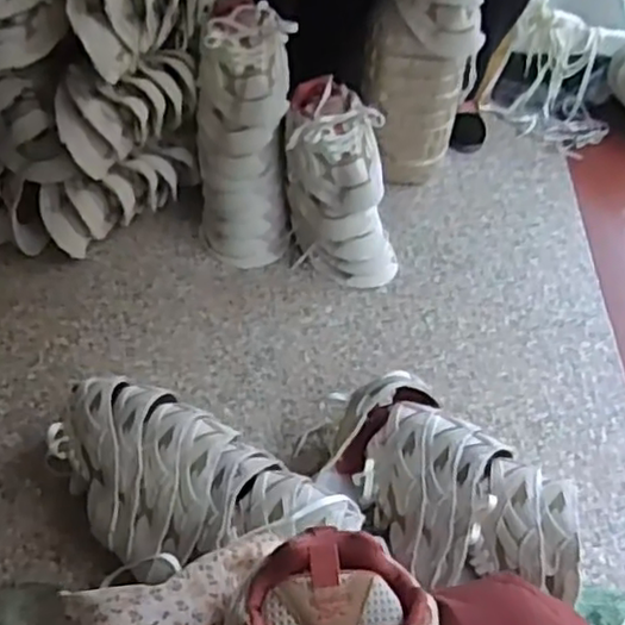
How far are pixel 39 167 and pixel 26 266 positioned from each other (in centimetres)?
15.9

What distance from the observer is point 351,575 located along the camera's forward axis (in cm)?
40.5

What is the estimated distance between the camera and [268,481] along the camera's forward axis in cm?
85.2

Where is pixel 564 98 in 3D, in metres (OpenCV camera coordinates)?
(0.541, -0.454, 1.776)

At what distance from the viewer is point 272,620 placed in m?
0.387

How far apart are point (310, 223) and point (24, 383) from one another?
53.5 cm

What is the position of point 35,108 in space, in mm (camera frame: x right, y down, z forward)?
(-436, -316, 1219)

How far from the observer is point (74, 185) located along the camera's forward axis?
4.027 ft

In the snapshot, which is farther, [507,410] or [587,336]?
[587,336]

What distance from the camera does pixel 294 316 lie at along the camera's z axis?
1234 mm

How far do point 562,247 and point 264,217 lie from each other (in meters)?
0.538

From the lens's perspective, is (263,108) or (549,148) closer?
(263,108)

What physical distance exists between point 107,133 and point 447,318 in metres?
0.608

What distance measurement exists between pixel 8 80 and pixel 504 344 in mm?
874

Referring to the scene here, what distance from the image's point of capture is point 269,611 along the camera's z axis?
39.0 centimetres

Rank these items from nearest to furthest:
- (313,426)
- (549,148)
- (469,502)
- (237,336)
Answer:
(469,502)
(313,426)
(237,336)
(549,148)

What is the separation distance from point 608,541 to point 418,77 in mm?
833

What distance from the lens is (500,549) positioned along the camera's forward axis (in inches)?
33.40

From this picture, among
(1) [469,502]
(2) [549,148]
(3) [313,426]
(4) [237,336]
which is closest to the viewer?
(1) [469,502]

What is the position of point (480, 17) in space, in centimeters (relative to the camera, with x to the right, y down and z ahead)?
(27.4, -48.3, 136.9)

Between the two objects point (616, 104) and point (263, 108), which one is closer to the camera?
point (263, 108)

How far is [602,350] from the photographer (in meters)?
1.243

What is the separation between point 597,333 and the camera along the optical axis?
126.9 centimetres
